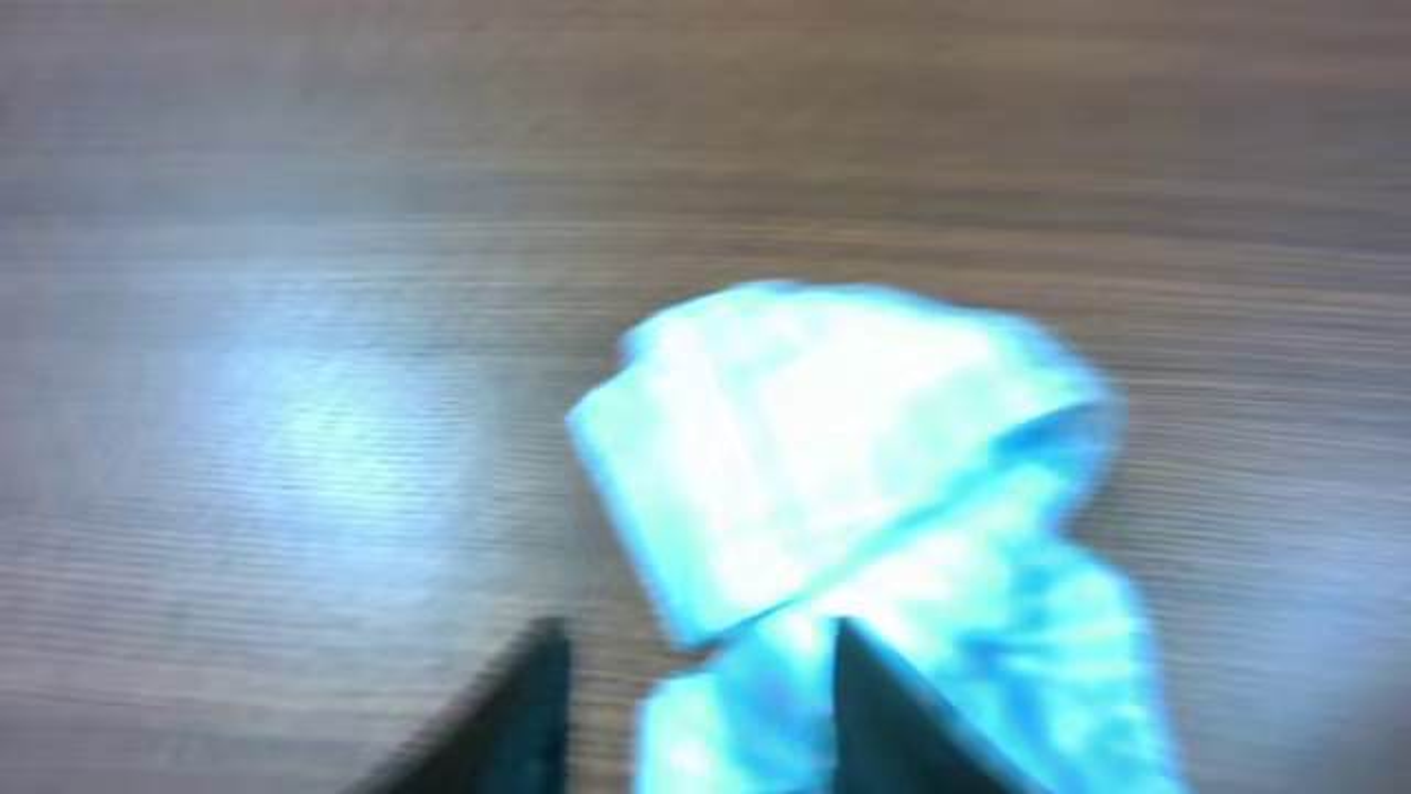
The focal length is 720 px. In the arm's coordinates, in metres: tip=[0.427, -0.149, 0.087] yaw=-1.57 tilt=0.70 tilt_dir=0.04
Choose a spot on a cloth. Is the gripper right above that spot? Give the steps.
Cloth: pixel (845, 440)
Spot straight below the gripper: (711, 624)
Gap right in the picture ≈ 0.027 m
Gap up in the picture ≈ 0.037 m
Picture right, in the arm's axes = (cos(yaw), sin(yaw)) = (cos(-1.57), sin(-1.57)) = (0.001, -1.000)
Picture up, in the arm's axes = (-sin(yaw), cos(yaw)) = (1.000, 0.001)
Move = gap right · picture right + gap up · picture up = 0.027 · (0.001, -1.000) + 0.037 · (1.000, 0.001) = (0.037, -0.027) m
Goal = tip + move = (0.427, -0.149) + (0.037, -0.027) = (0.464, -0.176) m
Distance to move = √(0.037² + (-0.027)²) = 0.046 m
Lined up (within 0.02 m)? 0.046 ≥ 0.02, so no
